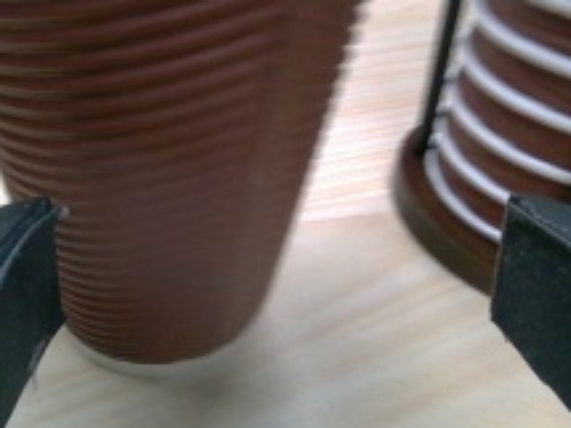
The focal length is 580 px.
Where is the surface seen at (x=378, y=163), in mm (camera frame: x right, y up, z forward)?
(37, 21, 238)

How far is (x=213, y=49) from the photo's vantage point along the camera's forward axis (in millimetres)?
91

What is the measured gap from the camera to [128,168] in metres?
0.102

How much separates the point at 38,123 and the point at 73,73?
0.015m

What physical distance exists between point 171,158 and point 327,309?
9.0cm

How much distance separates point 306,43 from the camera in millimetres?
100

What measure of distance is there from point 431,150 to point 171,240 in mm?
131

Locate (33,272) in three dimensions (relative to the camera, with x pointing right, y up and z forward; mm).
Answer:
(-37, -9, 81)

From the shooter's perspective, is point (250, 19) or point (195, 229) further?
point (195, 229)

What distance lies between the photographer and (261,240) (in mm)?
133

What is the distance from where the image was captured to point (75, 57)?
8.7 centimetres

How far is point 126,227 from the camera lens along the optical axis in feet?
0.369

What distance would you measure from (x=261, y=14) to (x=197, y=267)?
58 millimetres

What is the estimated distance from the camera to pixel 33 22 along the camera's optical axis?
0.277ft

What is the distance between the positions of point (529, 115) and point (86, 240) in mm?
120

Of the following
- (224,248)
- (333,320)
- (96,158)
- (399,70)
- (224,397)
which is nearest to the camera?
(96,158)

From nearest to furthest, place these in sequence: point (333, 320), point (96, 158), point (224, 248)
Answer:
point (96, 158) < point (224, 248) < point (333, 320)

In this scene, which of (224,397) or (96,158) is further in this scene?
(224,397)

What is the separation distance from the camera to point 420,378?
163 millimetres

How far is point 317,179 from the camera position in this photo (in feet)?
0.737

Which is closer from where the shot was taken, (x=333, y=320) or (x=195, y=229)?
(x=195, y=229)

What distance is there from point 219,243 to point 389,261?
87mm

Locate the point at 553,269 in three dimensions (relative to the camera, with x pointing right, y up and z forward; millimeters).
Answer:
(37, -8, 85)
